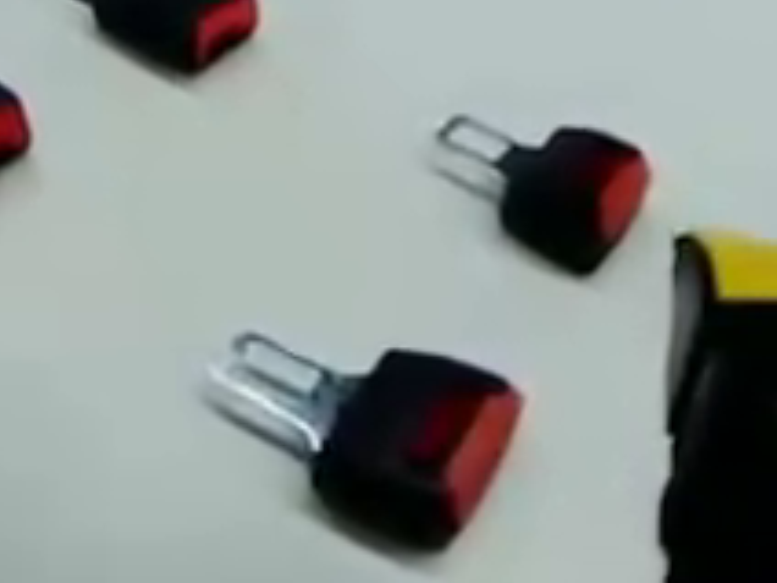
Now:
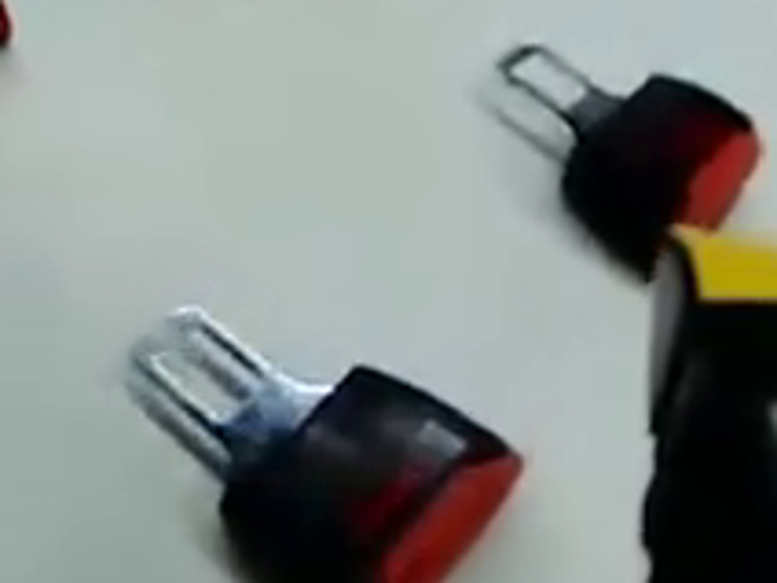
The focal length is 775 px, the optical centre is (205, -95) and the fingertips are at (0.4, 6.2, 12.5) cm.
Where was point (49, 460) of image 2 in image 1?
[154, 463]
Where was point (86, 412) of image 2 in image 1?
[169, 421]
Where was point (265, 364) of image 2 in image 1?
[316, 360]
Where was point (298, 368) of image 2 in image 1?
[339, 360]
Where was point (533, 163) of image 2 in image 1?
[474, 204]
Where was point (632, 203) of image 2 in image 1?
[559, 220]
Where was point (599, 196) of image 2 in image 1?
[534, 223]
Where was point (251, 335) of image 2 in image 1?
[294, 342]
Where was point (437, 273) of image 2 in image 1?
[421, 289]
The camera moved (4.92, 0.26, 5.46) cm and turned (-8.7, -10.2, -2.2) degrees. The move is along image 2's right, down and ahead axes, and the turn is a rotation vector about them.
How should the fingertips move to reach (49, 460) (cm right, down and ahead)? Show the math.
Match in image 1: (154, 463)
Lens distortion: too large to triangulate
Estimated depth ≈ 14.2 cm
Right of the camera ≈ -3.6 cm
Down from the camera ≈ 12.7 cm
From the fingertips = (right, down, depth) - fingertips = (-3.6, 12.7, 14.2) - (0.4, 6.2, 12.5) = (-4.0, 6.5, 1.7) cm
Between the fingers? no
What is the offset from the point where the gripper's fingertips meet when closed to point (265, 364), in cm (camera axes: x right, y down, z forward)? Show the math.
Match in image 1: (316, 360)
Lens distortion: noticeable, but triangulation still works here
Without the rotation = (316, 360) rotated by (8.7, 10.2, 2.2) degrees = (433, 234)
Shift in x = 433 - 265 = 168 px
Pixels from centre = 433 - 205 = 228 px
Depth = (focal length · move right - pixels from centre · move ahead) / shift = (775 · 4.92 - 228 · 5.46) / 168 = (3813 - 1244.88) / 168 = 2568.12 / 168 = 15.3 cm
Right of the camera ≈ 1.4 cm
Down from the camera ≈ 10.4 cm
From the fingertips = (right, down, depth) - fingertips = (1.4, 10.4, 15.3) - (0.4, 6.2, 12.5) = (1.0, 4.2, 2.8) cm
Between the fingers? no
